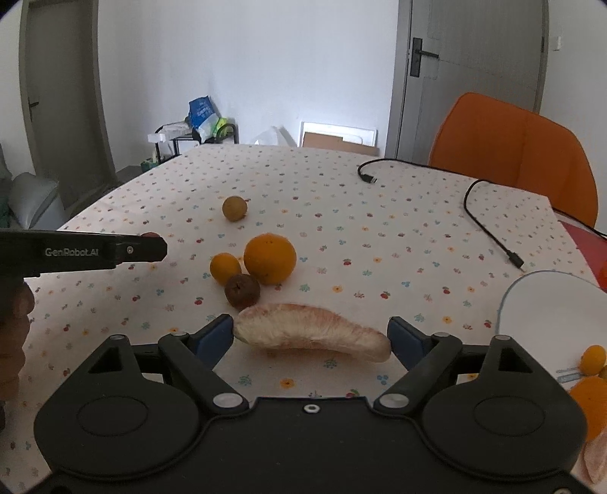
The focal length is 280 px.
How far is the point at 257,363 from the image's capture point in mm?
157

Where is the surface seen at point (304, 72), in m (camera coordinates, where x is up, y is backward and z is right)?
(1.040, -1.411, -0.047)

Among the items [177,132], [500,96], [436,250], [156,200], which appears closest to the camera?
[436,250]

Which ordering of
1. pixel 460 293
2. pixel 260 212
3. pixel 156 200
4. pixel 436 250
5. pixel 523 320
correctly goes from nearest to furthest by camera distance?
1. pixel 523 320
2. pixel 460 293
3. pixel 436 250
4. pixel 260 212
5. pixel 156 200

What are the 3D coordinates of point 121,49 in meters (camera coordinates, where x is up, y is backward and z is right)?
(1.708, -1.520, -1.617)

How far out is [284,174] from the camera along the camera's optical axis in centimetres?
38.5

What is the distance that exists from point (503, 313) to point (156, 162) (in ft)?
7.283

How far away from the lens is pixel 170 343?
0.263 feet

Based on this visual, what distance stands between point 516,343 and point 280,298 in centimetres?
15.8

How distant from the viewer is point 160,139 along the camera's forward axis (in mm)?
1650

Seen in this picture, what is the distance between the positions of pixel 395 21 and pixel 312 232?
1520mm

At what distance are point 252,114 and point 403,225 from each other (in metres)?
1.685

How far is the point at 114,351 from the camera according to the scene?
0.070 meters

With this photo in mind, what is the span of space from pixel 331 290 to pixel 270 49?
1.720 m

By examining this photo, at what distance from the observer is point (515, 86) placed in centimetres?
103.3

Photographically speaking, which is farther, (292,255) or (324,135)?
(324,135)

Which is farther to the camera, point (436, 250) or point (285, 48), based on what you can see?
point (285, 48)

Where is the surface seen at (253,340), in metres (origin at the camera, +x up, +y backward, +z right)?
(-0.038, -0.117, -0.025)

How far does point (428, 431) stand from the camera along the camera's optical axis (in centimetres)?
4.4

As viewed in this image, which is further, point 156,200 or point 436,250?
point 156,200

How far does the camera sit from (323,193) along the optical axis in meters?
0.336

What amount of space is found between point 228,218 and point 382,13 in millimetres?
1542

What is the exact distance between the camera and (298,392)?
14.3 cm
